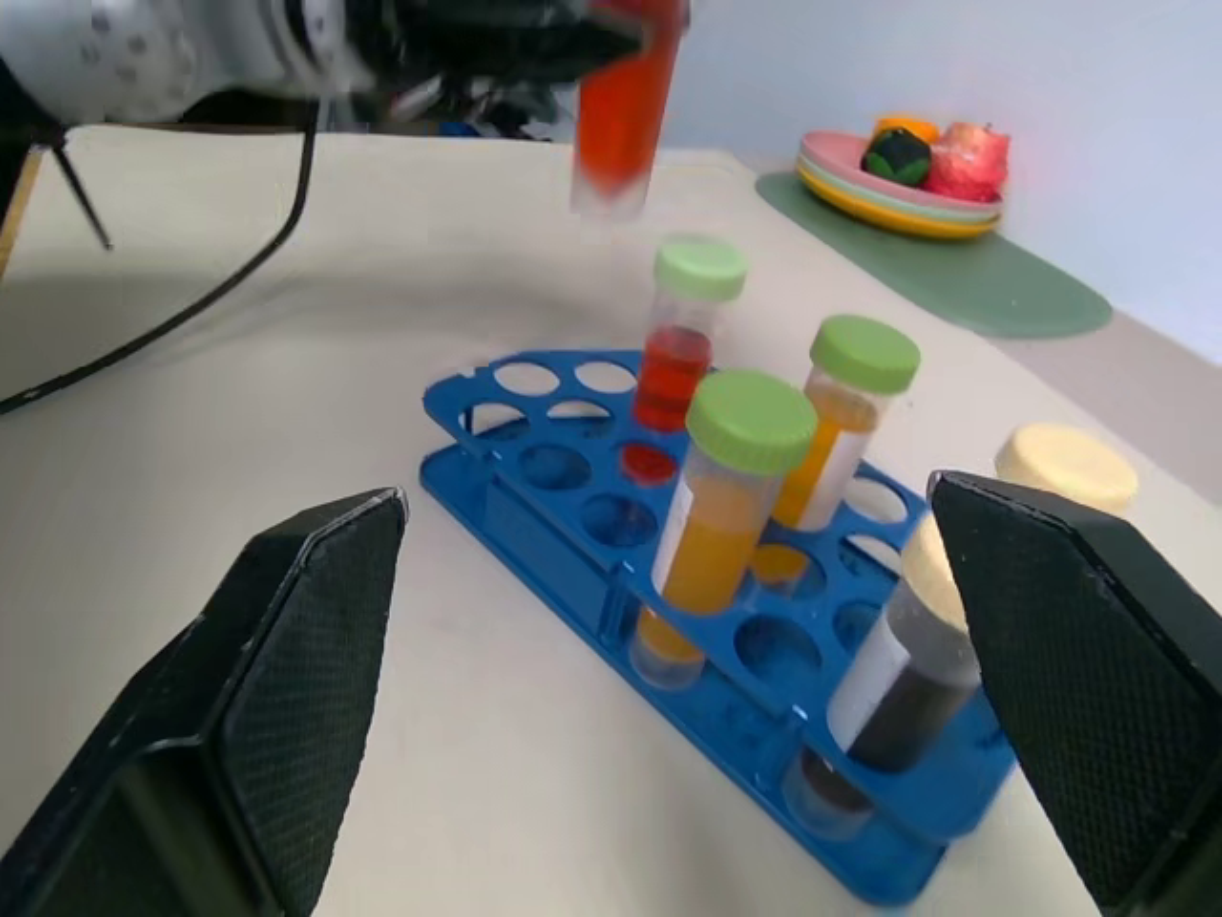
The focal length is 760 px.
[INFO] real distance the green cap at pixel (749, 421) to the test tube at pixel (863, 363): 6.3 centimetres
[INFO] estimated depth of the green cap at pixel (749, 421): 19.1 centimetres
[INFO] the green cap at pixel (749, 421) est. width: 3.2 centimetres
